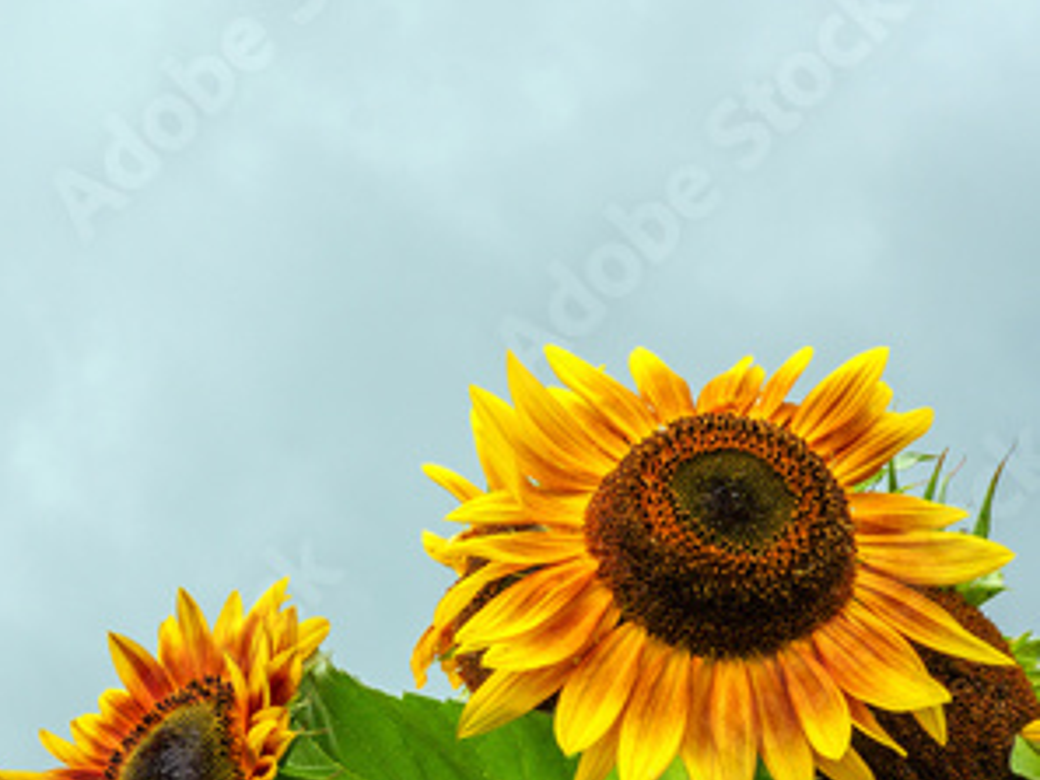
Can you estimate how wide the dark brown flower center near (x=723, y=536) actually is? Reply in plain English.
About 3.1 inches, judging by the image.
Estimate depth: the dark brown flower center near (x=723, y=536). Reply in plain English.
Depth: 38.0 inches.
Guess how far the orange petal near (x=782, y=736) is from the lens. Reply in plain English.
Somewhere near 37.0 inches.
